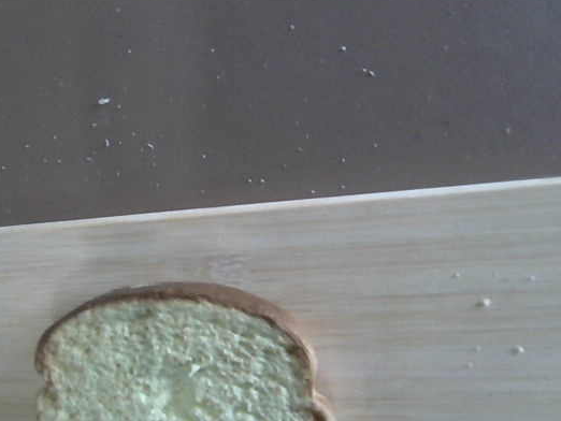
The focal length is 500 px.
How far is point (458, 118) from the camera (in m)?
0.179
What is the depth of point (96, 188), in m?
0.211
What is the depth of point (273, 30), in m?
0.188
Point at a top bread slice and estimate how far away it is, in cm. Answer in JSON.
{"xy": [177, 382], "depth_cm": 17.7}
